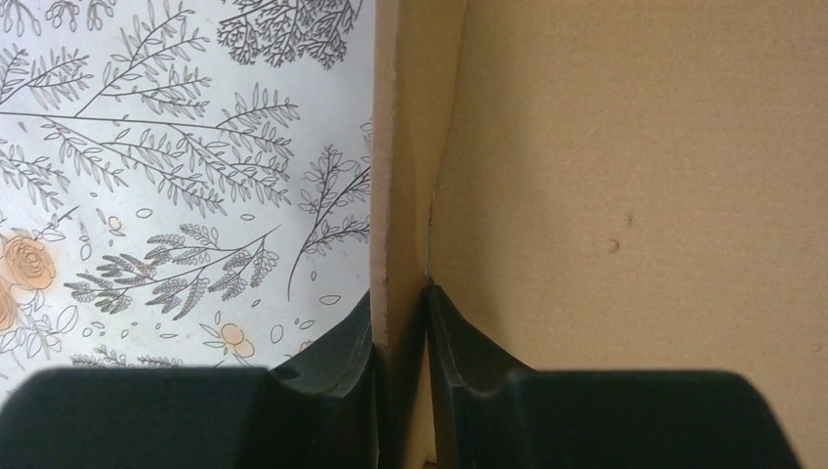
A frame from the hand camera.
The cardboard located at (628, 254), left or right of the fingertips, and how much (centimeters)?
7.0 cm right

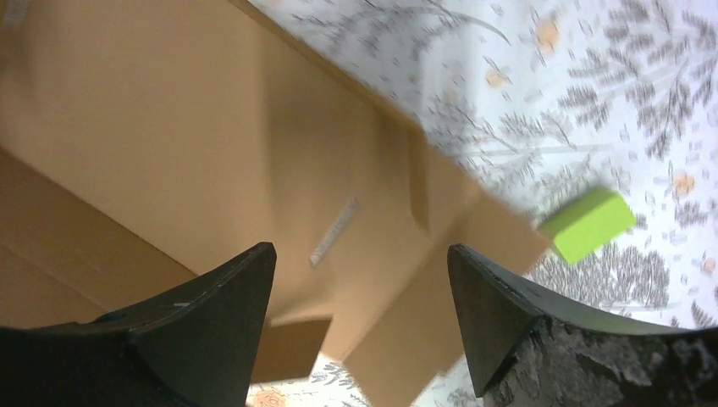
The small green block located at (597, 218), left or right of the fingertips, and how much (centimeters)?
15.3 cm right

